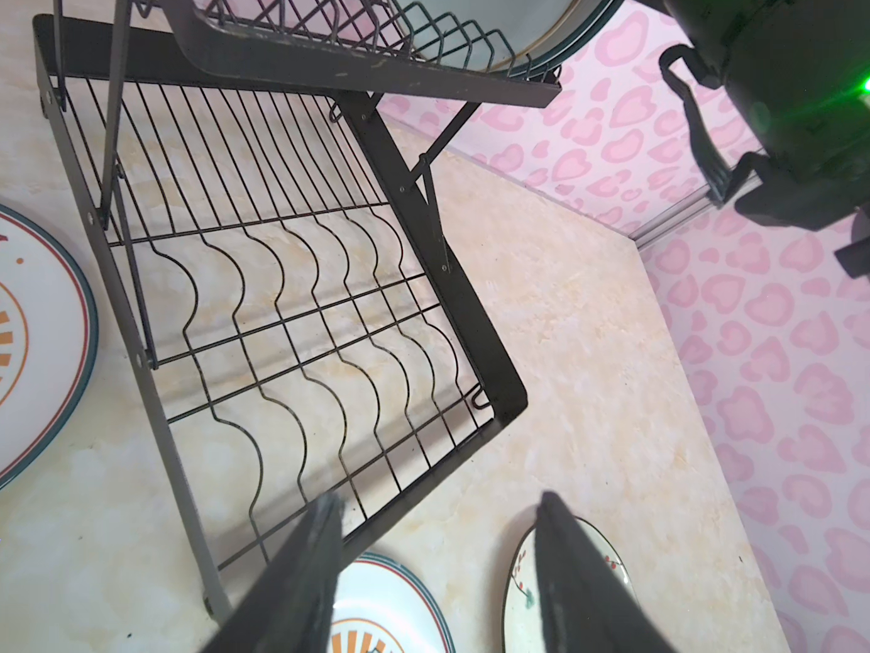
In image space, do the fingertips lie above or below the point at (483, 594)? above
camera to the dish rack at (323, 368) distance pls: about 36.6 centimeters
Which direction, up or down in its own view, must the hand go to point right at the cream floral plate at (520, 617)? down
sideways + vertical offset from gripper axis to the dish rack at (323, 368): left by 9.9 centimeters / down by 14.5 centimeters
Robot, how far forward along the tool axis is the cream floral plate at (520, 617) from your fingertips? about 14.3 centimeters
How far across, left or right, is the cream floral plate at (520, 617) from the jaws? right by 7.4 centimeters
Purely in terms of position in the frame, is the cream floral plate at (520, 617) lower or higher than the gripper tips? lower
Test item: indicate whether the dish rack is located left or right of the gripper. left
